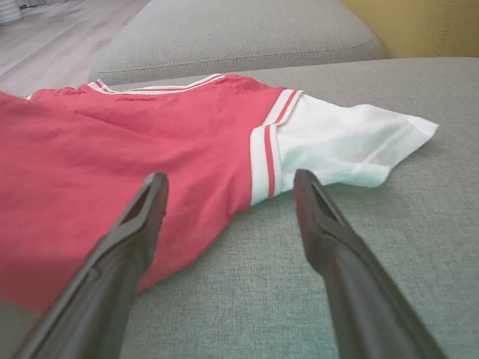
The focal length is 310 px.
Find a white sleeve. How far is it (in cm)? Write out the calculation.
Pixel: (345, 142)
Edges: (276, 144), (420, 146)
Apparent size = sqrt((420 - 276)**2 + (146 - 144)**2) = 144 px
True size ~ 9.9 cm
Distance from the camera = focal length * true size / apparent size = 310 * 9.9 / 144 = 21.3 cm
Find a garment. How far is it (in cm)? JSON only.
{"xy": [18, 204], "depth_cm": 16.8}
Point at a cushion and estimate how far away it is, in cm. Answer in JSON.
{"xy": [241, 15], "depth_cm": 61.8}
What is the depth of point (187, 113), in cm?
27.4
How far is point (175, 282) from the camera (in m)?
0.156
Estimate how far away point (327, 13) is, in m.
0.617
